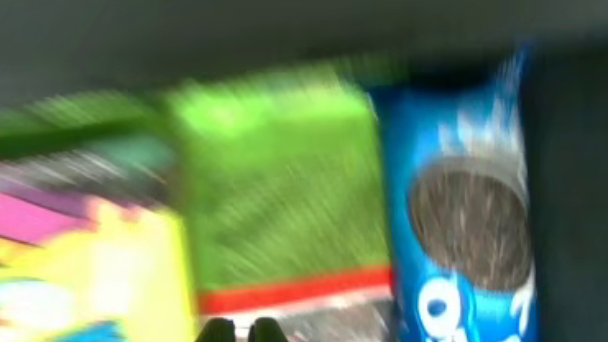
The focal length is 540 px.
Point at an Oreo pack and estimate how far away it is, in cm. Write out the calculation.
Location: (454, 160)
Edge pixels: (396, 260), (529, 252)
Size in the image = sqrt((529 - 396)**2 + (260 - 252)**2) = 133 px
True size ~ 3.7 cm
Depth = focal length * true size / size in the image = 540 * 3.7 / 133 = 15.0 cm
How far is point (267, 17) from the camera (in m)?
0.11
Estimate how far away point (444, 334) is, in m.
0.15
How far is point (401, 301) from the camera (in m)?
0.17
